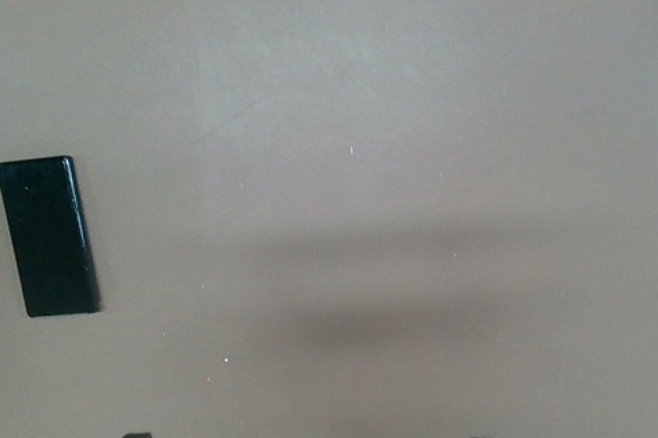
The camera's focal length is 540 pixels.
(1) I need the width of the phone near [39, 189]. In millimetres, please. No need to be exact. Use a full sentence.
Solution: In reality, the phone near [39, 189] is 75 mm wide.
